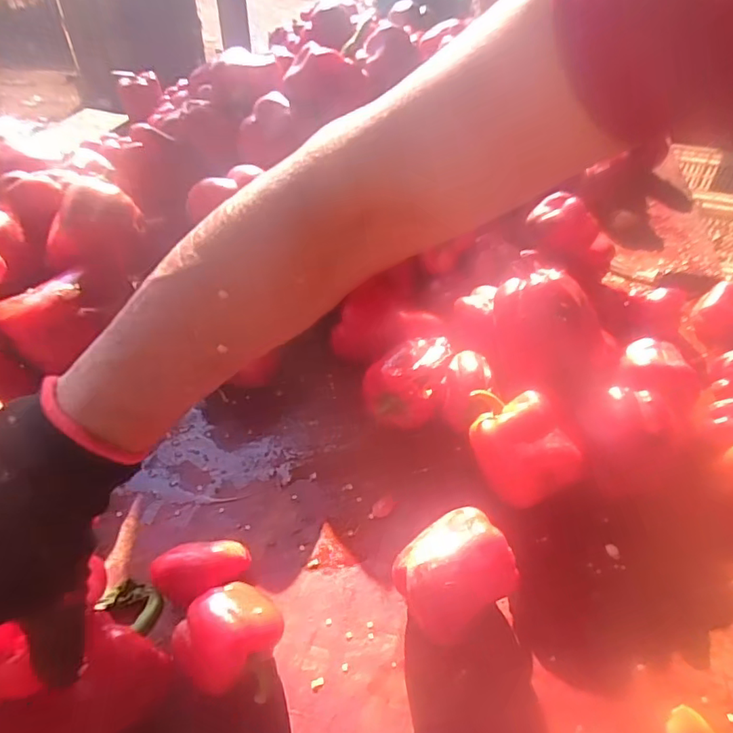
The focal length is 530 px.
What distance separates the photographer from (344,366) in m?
0.602

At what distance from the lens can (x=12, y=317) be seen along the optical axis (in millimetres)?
489

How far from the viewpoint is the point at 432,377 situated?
1.800 ft

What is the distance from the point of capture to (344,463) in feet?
1.685

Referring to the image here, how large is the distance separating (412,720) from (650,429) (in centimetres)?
31.1

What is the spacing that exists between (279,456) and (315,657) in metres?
0.189

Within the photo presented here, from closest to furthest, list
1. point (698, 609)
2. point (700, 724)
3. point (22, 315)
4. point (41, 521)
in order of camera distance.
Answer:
point (41, 521)
point (700, 724)
point (698, 609)
point (22, 315)

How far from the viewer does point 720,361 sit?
1.955 ft

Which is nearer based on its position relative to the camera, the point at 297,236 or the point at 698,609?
the point at 297,236

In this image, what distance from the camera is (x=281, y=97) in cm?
66.1

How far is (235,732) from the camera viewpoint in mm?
351

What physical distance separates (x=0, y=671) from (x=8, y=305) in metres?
0.324

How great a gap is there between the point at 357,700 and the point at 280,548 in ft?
0.441

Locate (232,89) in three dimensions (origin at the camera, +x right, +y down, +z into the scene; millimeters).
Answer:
(-169, -354, 711)

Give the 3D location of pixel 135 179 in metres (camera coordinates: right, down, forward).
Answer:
(-0.261, -0.213, 0.641)

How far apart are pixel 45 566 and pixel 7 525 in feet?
0.083

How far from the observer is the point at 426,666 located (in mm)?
382

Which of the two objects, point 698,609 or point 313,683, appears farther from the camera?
point 698,609

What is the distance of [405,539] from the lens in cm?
46.1

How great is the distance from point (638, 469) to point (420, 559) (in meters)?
0.222

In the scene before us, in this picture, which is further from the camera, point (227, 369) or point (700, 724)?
point (700, 724)

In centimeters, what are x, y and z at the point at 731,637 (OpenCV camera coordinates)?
(29.4, 21.8, 39.8)

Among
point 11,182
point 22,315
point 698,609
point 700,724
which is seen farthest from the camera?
point 11,182
